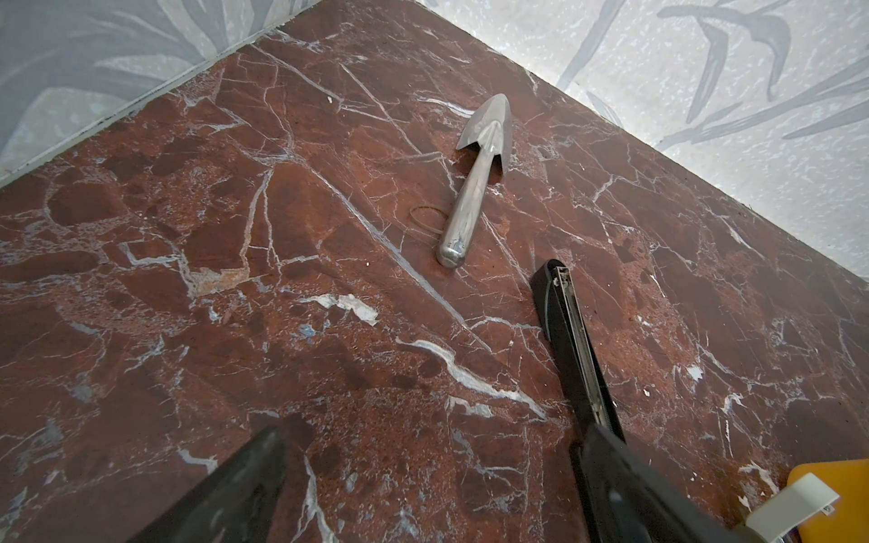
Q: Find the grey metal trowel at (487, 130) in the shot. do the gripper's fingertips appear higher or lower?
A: lower
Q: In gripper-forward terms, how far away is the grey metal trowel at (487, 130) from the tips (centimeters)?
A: 30.2
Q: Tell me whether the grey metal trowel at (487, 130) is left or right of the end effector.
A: right
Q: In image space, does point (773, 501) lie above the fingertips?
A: no
